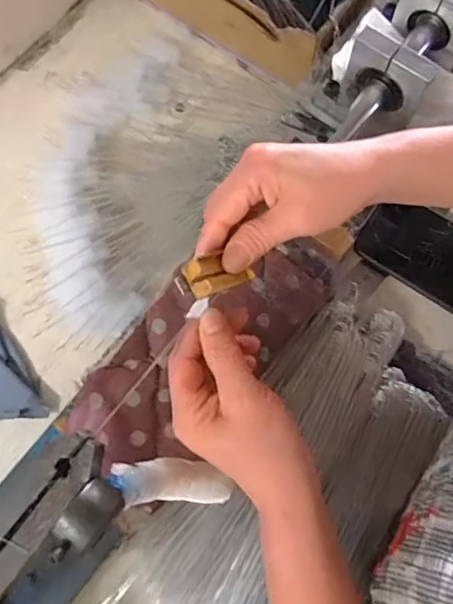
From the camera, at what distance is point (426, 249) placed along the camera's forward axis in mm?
478

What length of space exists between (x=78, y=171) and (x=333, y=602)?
1.315 feet

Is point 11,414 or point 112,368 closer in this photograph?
point 112,368

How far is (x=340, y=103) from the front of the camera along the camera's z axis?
41.4cm

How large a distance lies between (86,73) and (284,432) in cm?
44.7

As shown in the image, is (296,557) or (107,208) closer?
(296,557)

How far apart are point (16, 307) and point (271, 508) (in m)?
0.313

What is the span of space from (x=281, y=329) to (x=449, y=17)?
0.268m

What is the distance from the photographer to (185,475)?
360mm

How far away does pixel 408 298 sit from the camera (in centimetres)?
48.0

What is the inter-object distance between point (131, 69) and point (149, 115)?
2.24 inches

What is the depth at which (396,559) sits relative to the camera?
1.014ft

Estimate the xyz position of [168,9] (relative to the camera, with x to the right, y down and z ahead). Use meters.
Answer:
(-0.064, -0.327, 0.545)

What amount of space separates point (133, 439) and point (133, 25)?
0.442 meters

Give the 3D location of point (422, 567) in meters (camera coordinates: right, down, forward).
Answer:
(0.103, 0.137, 0.286)

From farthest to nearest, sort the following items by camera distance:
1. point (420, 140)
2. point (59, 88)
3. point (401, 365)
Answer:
point (59, 88) → point (401, 365) → point (420, 140)

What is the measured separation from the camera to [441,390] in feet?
1.492

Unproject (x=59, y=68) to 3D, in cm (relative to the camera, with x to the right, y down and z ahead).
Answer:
(-18.6, -26.1, 54.9)

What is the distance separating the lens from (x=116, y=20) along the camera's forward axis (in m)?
0.557

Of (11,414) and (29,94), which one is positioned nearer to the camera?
(11,414)

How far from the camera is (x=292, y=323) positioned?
0.427m

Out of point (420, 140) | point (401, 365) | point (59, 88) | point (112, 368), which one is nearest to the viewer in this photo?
point (420, 140)

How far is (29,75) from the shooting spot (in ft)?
1.783
